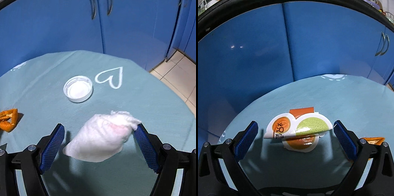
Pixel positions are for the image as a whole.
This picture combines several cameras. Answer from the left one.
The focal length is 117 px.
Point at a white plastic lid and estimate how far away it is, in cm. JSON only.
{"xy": [78, 89], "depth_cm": 15.8}
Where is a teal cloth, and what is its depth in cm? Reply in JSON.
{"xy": [156, 113], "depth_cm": 13.5}
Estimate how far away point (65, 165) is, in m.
0.11
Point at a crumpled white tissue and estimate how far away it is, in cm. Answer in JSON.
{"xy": [103, 139], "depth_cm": 10.3}
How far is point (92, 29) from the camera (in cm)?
34.0
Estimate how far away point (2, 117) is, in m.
0.14
